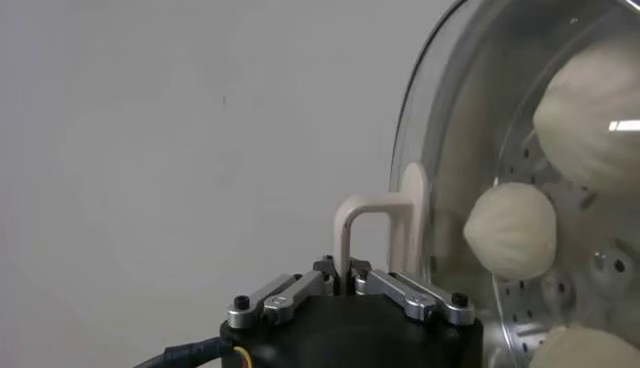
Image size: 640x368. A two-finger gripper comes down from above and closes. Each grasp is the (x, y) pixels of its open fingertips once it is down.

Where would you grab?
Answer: [[497, 178], [534, 288]]

